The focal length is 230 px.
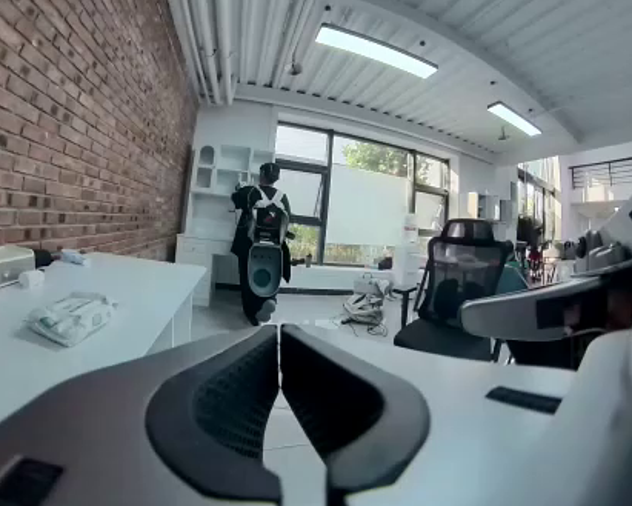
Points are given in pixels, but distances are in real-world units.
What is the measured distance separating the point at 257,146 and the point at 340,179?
1.509m

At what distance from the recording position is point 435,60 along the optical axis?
2.003 m

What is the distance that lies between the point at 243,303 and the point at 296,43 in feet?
8.689

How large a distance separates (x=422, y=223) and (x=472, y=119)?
2.044m

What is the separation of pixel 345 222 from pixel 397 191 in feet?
3.879

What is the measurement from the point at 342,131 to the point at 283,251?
99.88 inches

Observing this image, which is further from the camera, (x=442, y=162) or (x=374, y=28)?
(x=442, y=162)

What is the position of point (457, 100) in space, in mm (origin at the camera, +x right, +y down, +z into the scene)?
(2156, -2094, 2752)

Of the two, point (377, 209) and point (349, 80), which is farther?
point (377, 209)

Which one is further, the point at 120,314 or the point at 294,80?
the point at 294,80

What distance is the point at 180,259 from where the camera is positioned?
7.183 feet

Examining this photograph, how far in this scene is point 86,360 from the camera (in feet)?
0.817

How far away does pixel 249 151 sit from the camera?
104.28 inches

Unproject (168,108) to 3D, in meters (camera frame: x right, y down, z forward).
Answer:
(-1.274, -1.253, 1.520)

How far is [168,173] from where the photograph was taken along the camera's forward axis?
189.0cm

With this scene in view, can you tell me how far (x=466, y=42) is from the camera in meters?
1.530

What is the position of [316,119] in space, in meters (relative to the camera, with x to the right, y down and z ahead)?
(0.050, -1.989, 3.121)

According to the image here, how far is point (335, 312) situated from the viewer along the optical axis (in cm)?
283.5

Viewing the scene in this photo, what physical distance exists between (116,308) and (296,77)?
10.575 feet

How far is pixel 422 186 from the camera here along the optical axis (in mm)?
4194

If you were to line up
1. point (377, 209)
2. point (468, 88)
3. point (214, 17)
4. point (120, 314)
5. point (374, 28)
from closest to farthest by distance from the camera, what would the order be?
point (120, 314)
point (214, 17)
point (374, 28)
point (468, 88)
point (377, 209)

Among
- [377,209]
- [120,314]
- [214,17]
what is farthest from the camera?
[377,209]

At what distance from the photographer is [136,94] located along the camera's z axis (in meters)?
0.948
